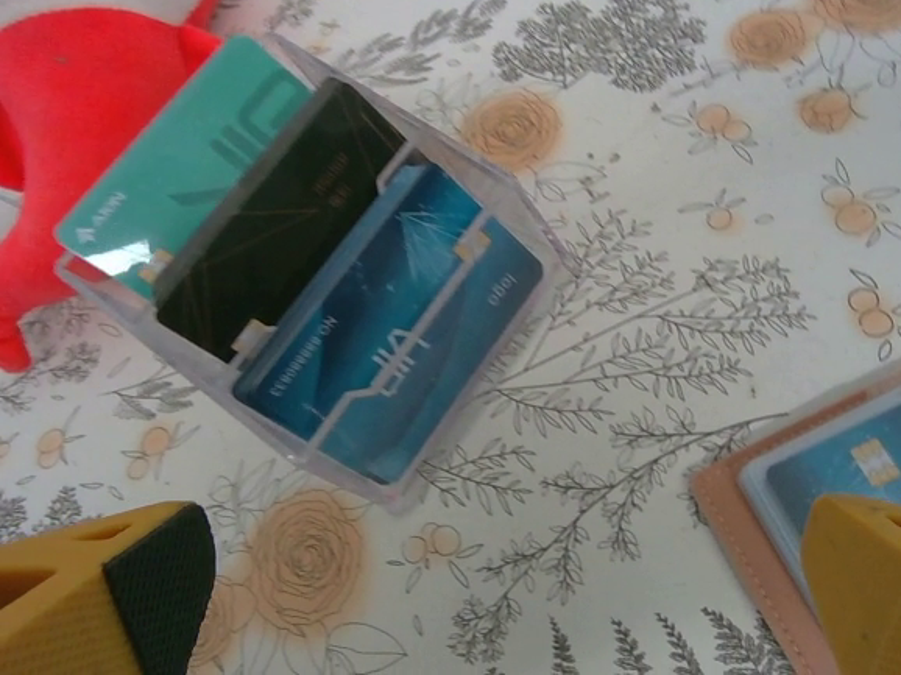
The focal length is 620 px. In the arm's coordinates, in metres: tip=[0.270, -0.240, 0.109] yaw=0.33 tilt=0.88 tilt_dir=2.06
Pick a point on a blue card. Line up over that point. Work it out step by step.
Blue card: pixel (890, 465)
Going straight down, the gripper lands at: (572, 552)
Gap right in the image ~ 0.089 m
Gap up in the image ~ 0.019 m
Image right, in the arm's axes = (cos(yaw), sin(yaw)) = (cos(0.33), sin(0.33)) = (0.946, 0.324)
Image up, in the arm's axes = (-sin(yaw), cos(yaw)) = (-0.324, 0.946)
Move = gap right * image right + gap up * image up = 0.089 * (0.946, 0.324) + 0.019 * (-0.324, 0.946) = (0.078, 0.047) m
Goal = tip + move = (0.270, -0.240) + (0.078, 0.047) = (0.348, -0.193) m
Length of the move = sqrt(0.078**2 + 0.047**2) = 0.091 m
Lined up to begin with (within 0.02 m)? 0.091 >= 0.02, so no
